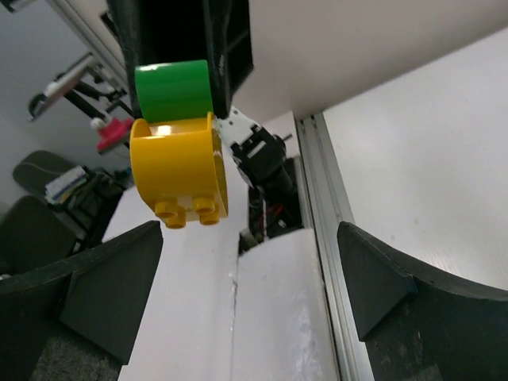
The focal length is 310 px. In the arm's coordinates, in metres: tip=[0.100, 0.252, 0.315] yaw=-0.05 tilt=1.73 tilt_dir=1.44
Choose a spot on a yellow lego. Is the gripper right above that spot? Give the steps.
Yellow lego: at (181, 171)
Going straight down, the gripper lands at: (248, 228)
Error right in the picture ≈ -0.006 m
Error up in the picture ≈ -0.004 m
Picture right, in the arm's axes = (cos(yaw), sin(yaw)) = (cos(-0.05), sin(-0.05)) = (0.999, -0.050)
Picture up, in the arm's axes = (-sin(yaw), cos(yaw)) = (0.050, 0.999)
Move = error right * picture right + error up * picture up = -0.006 * (0.999, -0.050) + (-0.004) * (0.050, 0.999) = (-0.006, -0.004) m
Goal = tip + move = (0.100, 0.252) + (-0.006, -0.004) = (0.094, 0.248) m
Length of the move = sqrt((-0.006)^2 + (-0.004)^2) = 0.007 m
Lined up (within 0.02 m)? 0.007 < 0.02, so yes
